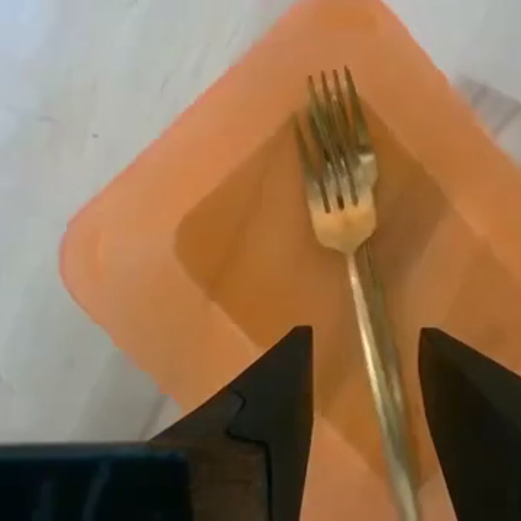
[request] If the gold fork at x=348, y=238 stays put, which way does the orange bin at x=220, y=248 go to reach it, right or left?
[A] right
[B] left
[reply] A
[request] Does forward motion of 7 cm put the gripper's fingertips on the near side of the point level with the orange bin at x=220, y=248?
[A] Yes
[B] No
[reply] A
